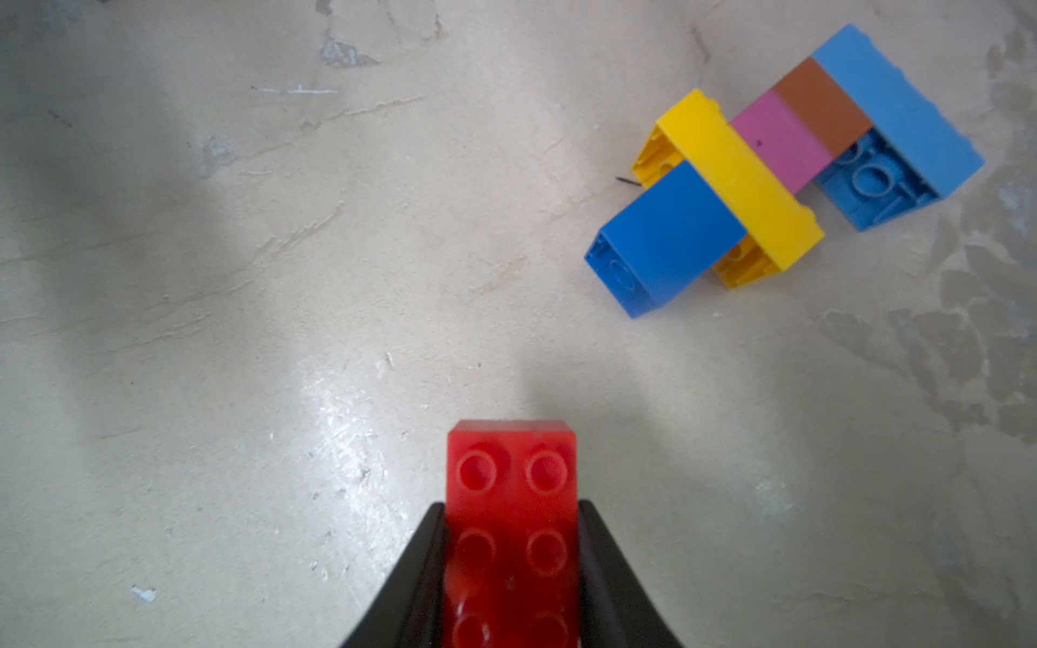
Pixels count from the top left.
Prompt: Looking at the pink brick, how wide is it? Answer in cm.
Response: 1.9 centimeters

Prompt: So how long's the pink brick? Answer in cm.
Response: 3.1 centimeters

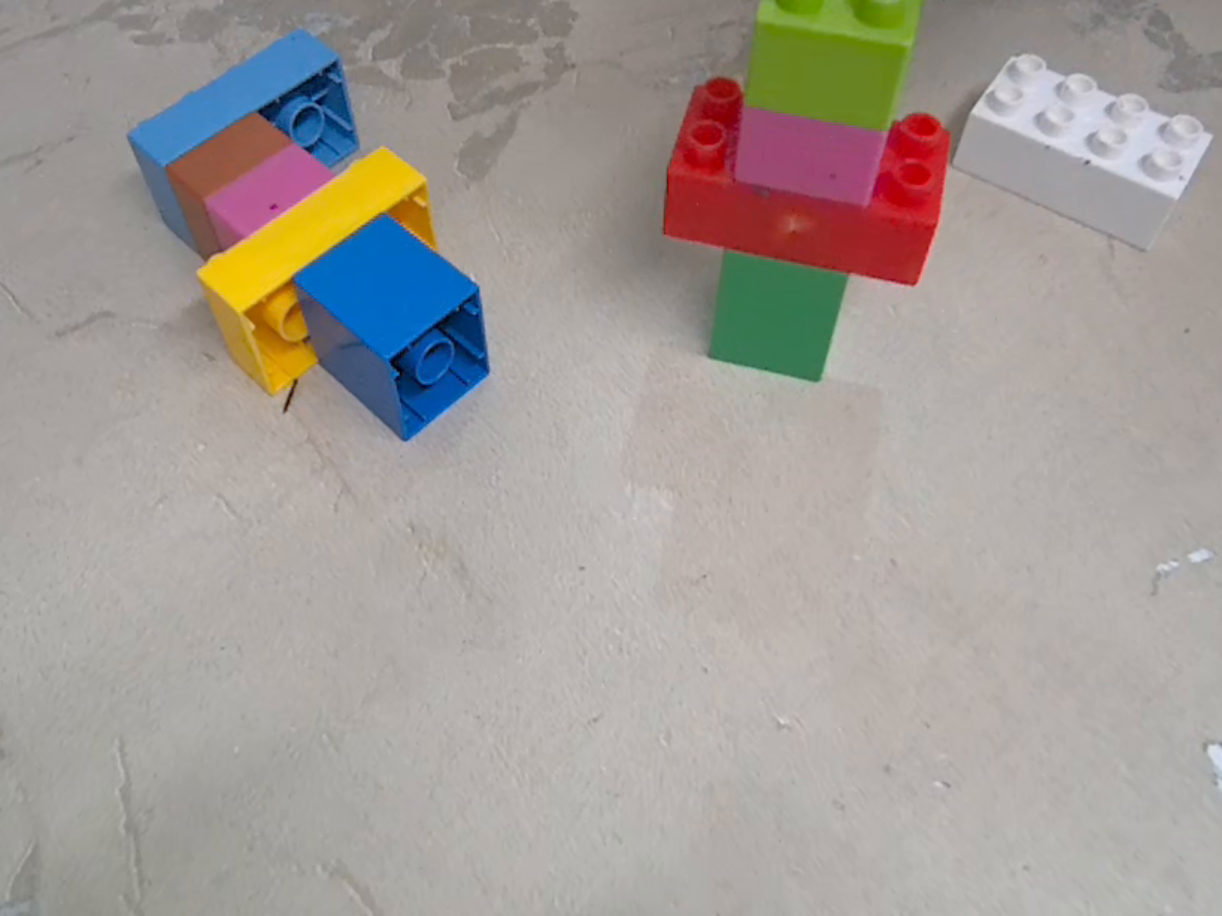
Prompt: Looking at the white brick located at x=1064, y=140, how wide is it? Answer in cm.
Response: 3.8 centimeters

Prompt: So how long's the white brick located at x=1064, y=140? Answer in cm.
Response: 6.4 centimeters

